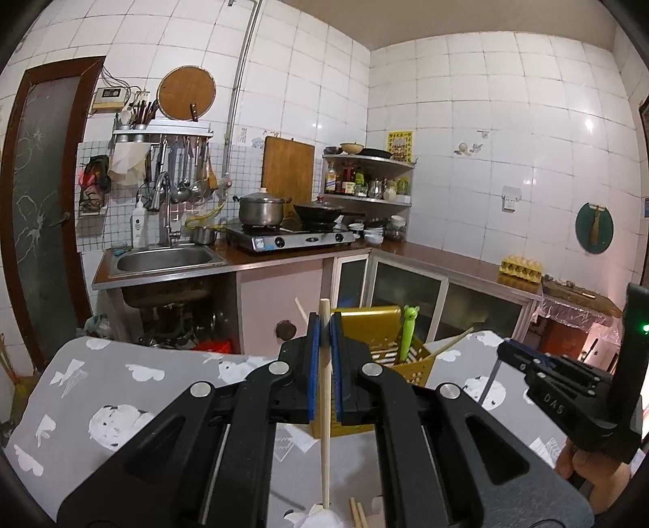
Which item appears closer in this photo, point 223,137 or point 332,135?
point 223,137

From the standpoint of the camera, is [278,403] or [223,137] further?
[223,137]

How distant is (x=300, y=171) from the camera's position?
5.835ft

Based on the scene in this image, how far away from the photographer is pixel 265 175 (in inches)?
62.69

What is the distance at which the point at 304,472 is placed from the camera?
0.728ft

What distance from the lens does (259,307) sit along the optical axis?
1179 mm

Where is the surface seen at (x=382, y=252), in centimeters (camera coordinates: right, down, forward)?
(36.8, -4.0, 156.1)

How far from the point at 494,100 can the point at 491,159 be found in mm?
500

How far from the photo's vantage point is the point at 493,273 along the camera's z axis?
49.12 inches

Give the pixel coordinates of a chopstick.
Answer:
(325, 427)

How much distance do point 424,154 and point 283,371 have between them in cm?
213.0

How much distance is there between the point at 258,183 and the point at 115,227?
97.4 centimetres

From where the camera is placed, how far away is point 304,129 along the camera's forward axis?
173.2cm

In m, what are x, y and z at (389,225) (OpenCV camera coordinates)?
(0.530, -0.275, 2.002)

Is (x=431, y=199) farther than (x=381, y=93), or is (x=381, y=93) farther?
(x=381, y=93)

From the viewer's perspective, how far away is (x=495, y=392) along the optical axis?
352 mm

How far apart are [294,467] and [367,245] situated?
1526 mm

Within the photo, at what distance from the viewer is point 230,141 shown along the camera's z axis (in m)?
1.36
